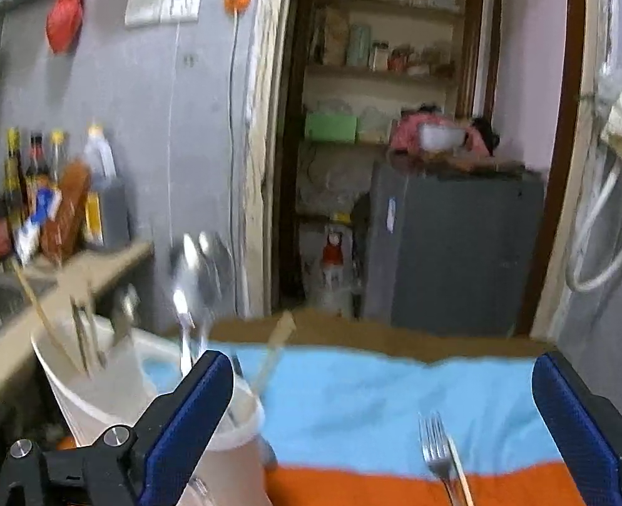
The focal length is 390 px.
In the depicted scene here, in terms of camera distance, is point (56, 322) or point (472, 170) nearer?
point (56, 322)

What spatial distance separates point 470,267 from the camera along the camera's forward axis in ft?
3.809

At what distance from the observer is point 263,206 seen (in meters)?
0.774

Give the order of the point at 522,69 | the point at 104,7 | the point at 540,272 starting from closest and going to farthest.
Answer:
the point at 104,7
the point at 540,272
the point at 522,69

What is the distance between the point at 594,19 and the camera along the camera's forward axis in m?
0.569

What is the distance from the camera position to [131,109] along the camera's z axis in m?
0.701

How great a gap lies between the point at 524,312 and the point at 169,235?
3.003 ft

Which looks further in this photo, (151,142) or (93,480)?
(151,142)

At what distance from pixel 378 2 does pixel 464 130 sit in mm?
945

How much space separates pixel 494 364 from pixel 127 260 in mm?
657

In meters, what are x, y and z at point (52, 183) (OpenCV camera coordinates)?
(-0.594, -0.148, 0.716)

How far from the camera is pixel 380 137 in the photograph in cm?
189.9

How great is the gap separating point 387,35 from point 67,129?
1.683 m

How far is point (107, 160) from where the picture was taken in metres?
0.669

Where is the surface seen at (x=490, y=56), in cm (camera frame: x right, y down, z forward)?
(84.3, -97.2, 155.5)

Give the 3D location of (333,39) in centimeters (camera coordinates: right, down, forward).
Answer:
(7.9, -108.9, 175.9)

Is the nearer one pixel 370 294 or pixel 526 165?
pixel 526 165

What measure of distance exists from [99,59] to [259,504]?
846 mm

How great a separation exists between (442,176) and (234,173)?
2.116 feet

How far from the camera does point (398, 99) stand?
6.242 feet

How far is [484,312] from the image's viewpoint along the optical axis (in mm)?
1221

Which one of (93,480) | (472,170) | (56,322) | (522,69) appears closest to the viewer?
(93,480)

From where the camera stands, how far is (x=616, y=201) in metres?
0.671
